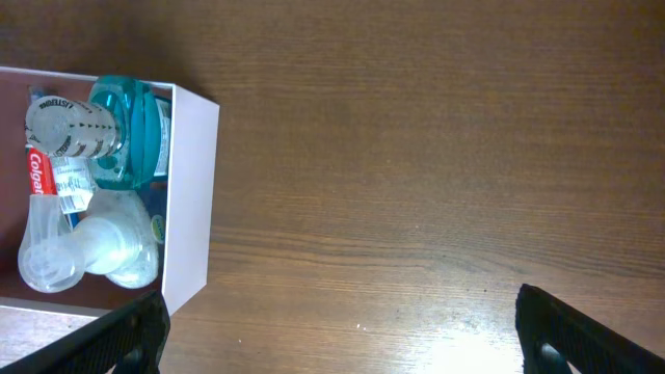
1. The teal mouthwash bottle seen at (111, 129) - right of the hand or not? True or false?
false
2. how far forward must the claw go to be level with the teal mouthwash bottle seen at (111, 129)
About 12.8 cm, forward only.
